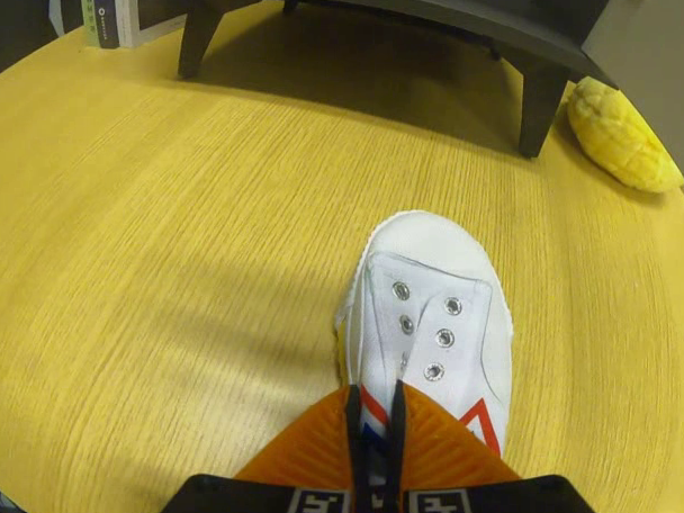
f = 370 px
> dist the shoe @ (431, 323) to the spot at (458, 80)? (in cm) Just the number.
33
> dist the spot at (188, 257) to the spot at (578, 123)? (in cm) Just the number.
38
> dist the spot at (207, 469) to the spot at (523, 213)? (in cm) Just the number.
27
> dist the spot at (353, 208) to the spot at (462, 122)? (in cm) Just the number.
16
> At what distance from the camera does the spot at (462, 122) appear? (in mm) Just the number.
298
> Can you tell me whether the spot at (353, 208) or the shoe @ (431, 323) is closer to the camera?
shoe @ (431, 323)
